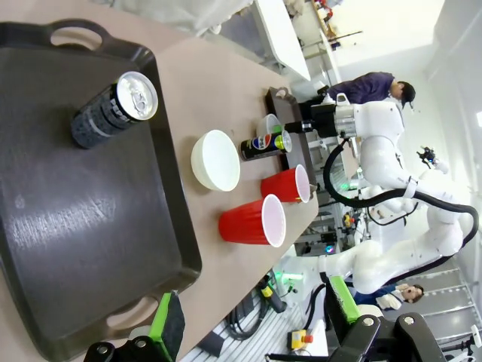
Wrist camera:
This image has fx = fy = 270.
Prompt: Does a 4.3 cm opening suffice to grasp the red cup near column 257, row 222 across its width?
Response: no

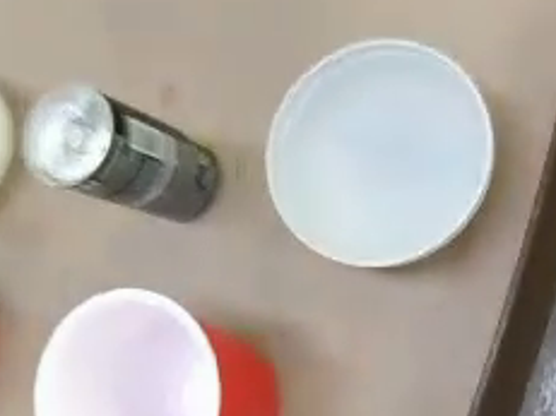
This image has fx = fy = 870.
Prompt: Does a 2 cm opening suffice to grasp the can near column 90, row 143 across its width?
Response: no

